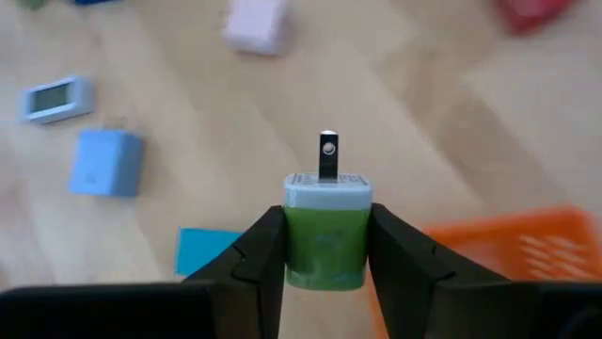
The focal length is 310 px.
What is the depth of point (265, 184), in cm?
24.5
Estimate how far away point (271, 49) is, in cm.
24.8
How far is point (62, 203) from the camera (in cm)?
28.2
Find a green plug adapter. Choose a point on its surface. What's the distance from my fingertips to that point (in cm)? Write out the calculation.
Where the fingertips would meet: at (329, 219), depth: about 10.9 cm
Green plug adapter: at (329, 196), depth: about 9.0 cm
Ahead = object depth - fingertip depth = 9.0 - 10.9 = -1.9 cm
Right of the fingertips: about -0.2 cm
Down from the fingertips: about -1.0 cm
Total distance = sqrt(ahead^2 + right^2 + down^2) = sqrt((-1.9)^2 + (-0.2)^2 + (-1.0)^2) = 2.2 cm
